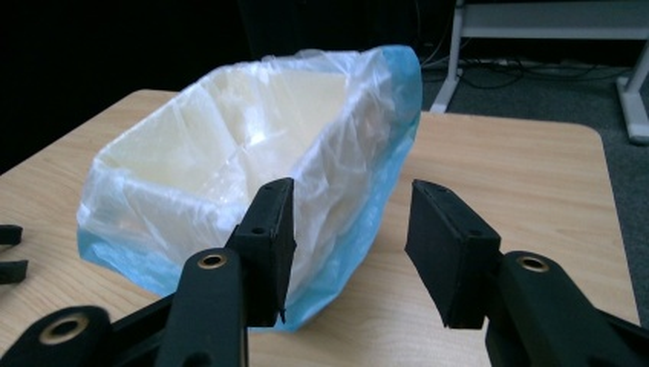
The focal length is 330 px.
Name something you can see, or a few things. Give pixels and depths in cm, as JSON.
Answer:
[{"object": "bin", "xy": [230, 146], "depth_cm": 31.1}]

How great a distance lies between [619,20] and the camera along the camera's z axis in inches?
52.04

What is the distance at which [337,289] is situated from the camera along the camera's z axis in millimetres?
193

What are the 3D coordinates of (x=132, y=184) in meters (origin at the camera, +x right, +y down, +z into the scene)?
(-0.113, 0.001, 0.195)

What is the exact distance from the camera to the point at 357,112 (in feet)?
0.717

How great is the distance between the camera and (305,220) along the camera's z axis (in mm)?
173

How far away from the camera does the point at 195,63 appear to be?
4.509ft

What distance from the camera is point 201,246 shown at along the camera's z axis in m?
0.172

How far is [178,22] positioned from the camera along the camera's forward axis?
1.258 meters

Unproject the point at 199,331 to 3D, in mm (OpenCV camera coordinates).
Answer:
(-19, 23, 51)

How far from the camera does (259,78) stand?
29.5cm

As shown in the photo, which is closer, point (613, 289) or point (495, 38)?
point (613, 289)

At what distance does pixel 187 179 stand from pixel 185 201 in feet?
0.395

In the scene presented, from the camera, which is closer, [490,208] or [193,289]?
[193,289]

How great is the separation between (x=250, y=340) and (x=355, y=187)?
6.01 inches

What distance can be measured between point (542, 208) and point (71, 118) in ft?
4.103

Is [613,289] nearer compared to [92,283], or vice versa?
[613,289]

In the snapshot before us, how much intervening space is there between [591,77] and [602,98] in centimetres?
19.6
